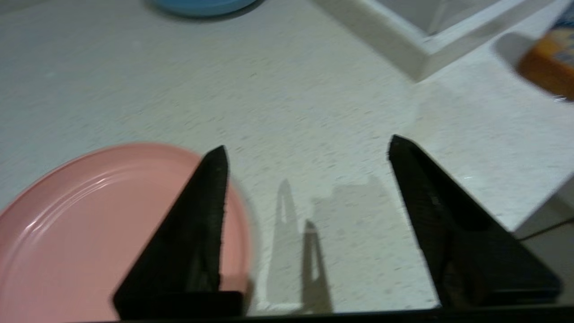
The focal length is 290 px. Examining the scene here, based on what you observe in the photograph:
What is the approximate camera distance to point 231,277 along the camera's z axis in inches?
8.66
